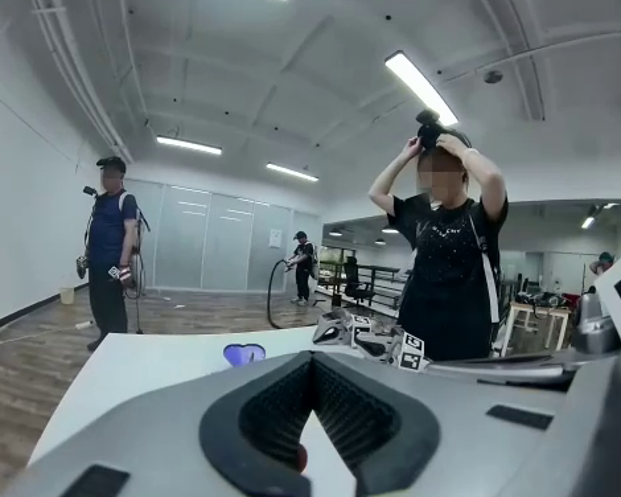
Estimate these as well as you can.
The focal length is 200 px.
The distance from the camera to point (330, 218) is 5.6 metres.
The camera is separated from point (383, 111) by 3.1 metres.
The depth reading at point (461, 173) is 0.6 metres.
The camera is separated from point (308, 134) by 4.1 metres.
